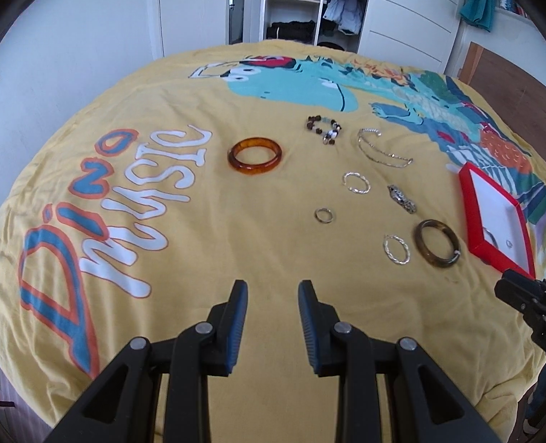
Q1. Work out how far pixel x=185, y=318 is from the camera's viewpoint. Round it.
A1. 16 centimeters

Q2. distance camera pixel x=374, y=176
Round it.
A2. 30 centimeters

Q3. Where along the depth axis is pixel x=280, y=282, counting from the camera? Round it.
A3. 19 centimeters

Q4. For this image, determine the depth of pixel x=417, y=251. Round it.
A4. 23 centimeters

Q5. Work out how far pixel x=374, y=176 is from pixel x=280, y=282. Round it.
A5. 21 centimeters

Q6. Give me the range from the camera to pixel x=415, y=83. Round it.
A6. 71 centimeters

Q7. What's the distance from my viewpoint to pixel x=198, y=306? Round it.
A7. 17 centimeters

